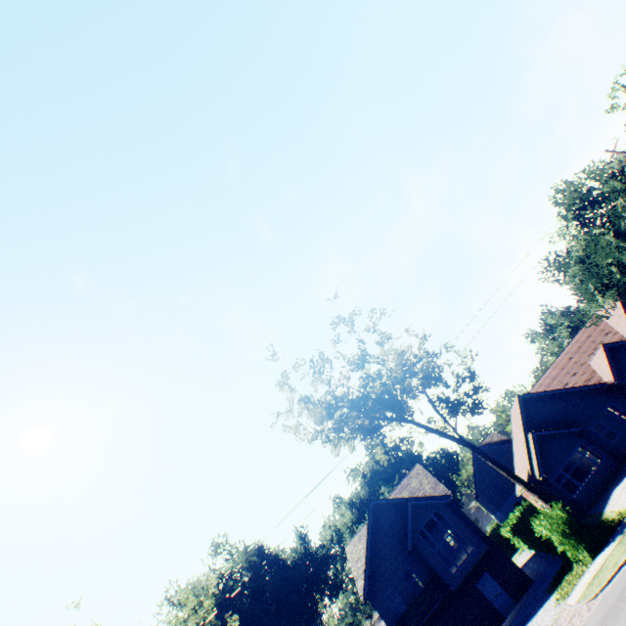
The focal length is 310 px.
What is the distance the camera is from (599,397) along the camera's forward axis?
26391 mm

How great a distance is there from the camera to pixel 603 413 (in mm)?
25719

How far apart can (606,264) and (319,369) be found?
25.2 metres

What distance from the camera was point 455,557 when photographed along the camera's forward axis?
105ft

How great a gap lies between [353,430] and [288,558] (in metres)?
50.7

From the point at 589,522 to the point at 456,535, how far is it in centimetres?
1604

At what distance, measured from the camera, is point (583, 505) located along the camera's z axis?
22.6m

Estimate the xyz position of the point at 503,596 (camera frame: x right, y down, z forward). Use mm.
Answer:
(13638, 20299, 22438)

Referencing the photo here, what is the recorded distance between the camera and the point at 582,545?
50.8 ft

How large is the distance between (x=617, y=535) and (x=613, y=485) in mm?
9238

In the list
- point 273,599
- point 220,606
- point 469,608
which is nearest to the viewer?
point 469,608

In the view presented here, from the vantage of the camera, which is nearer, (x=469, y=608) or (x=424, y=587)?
(x=469, y=608)

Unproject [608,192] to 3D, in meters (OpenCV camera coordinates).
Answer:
(25.29, -10.32, 26.75)

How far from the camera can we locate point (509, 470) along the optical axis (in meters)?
19.3

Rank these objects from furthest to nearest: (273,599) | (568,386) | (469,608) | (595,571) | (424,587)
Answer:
(273,599) > (568,386) > (424,587) > (469,608) > (595,571)

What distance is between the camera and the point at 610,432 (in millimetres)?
32469

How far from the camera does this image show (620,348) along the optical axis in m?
26.7

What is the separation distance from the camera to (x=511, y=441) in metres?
53.1

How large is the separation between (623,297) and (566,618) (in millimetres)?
23063

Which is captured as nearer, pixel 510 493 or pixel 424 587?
pixel 424 587

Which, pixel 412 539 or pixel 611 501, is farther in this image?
pixel 412 539

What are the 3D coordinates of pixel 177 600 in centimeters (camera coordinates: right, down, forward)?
(-1860, 3941, 4297)

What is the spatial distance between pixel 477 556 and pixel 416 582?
43.0ft
